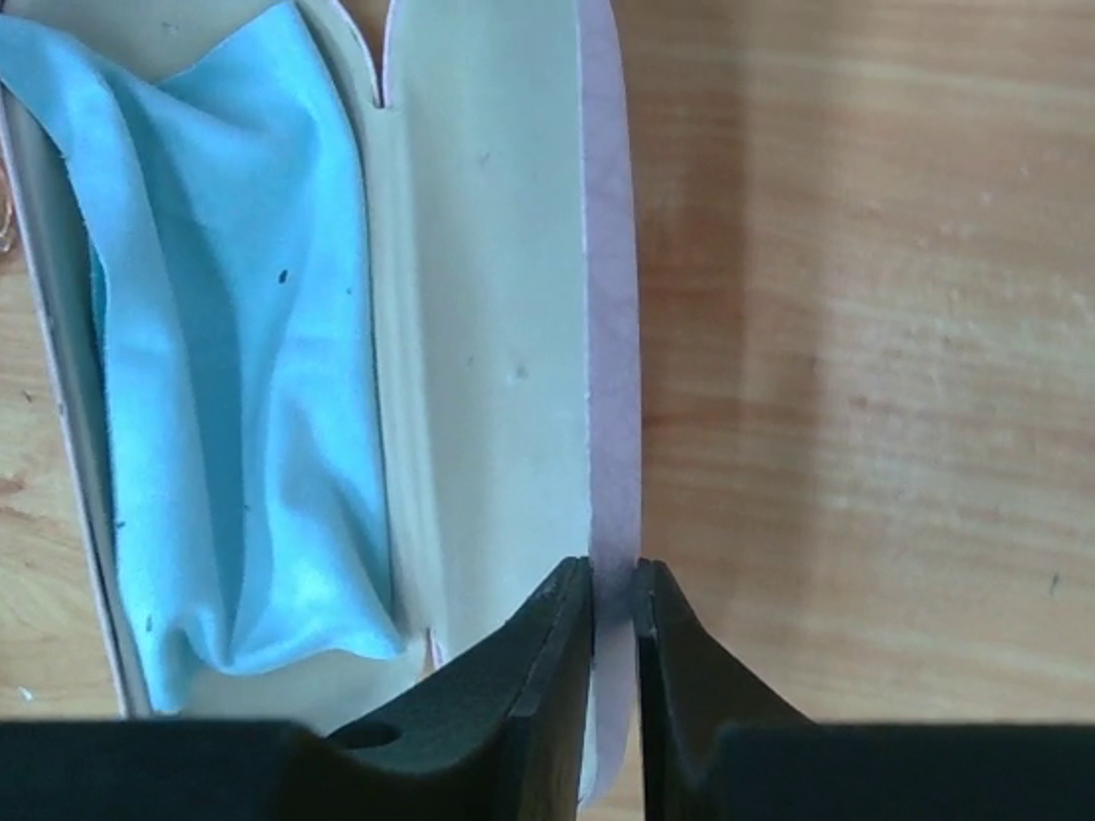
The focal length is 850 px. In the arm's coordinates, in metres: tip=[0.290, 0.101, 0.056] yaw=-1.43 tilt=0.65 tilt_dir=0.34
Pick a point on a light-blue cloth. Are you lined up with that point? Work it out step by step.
Light-blue cloth: at (210, 156)
Spot straight below the gripper: (646, 516)
Error right in the image ≈ -0.084 m
Error up in the image ≈ 0.073 m
Image right, in the arm's axes = (cos(yaw), sin(yaw)) = (cos(-1.43), sin(-1.43)) = (0.140, -0.990)
Image up, in the arm's axes = (-sin(yaw), cos(yaw)) = (0.990, 0.140)
Move = error right × image right + error up × image up = -0.084 × (0.140, -0.990) + 0.073 × (0.990, 0.140) = (0.061, 0.093) m
Goal = tip + move = (0.290, 0.101) + (0.061, 0.093) = (0.351, 0.194) m
Distance to move = √(0.061² + 0.093²) = 0.111 m
Lined up (within 0.02 m)? 0.111 ≥ 0.02, so no
